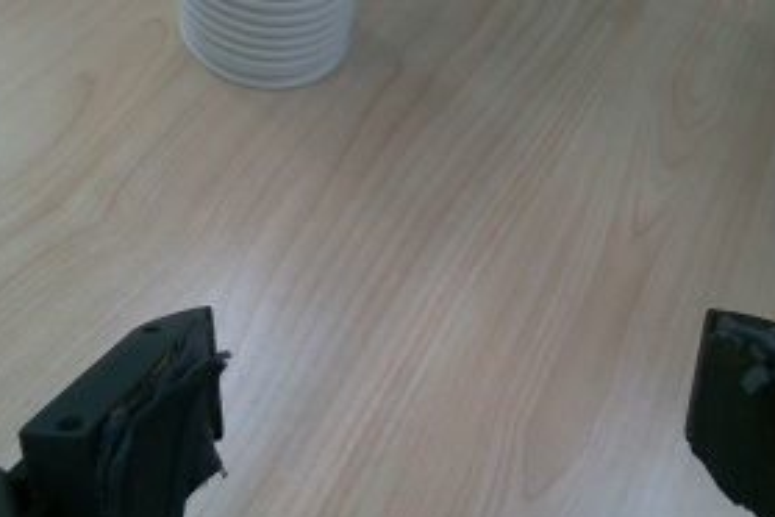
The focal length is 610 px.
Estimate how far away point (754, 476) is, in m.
0.084
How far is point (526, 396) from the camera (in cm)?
21.8
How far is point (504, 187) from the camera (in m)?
0.255
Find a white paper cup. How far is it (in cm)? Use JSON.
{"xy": [270, 43], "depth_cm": 23.0}
